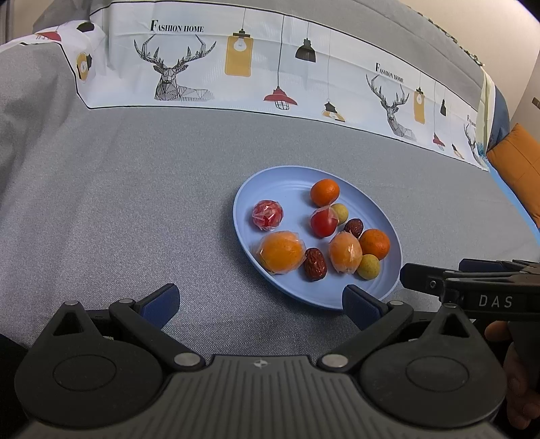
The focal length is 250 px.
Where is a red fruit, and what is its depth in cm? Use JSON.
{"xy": [325, 220], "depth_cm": 27.0}
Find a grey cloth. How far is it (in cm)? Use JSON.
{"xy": [117, 202], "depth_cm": 24.8}
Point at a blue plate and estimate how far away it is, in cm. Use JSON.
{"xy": [286, 185], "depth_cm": 32.1}
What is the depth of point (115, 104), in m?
0.391
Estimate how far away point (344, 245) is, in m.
0.243
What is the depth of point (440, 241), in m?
0.346
